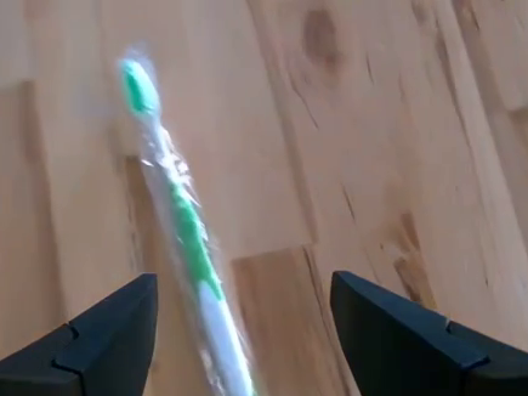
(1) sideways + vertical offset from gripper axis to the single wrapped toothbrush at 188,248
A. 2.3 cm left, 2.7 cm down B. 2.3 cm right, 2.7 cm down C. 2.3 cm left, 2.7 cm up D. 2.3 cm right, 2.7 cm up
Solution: A
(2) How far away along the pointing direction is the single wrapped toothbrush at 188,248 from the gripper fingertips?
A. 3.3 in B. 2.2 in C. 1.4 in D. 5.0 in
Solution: A
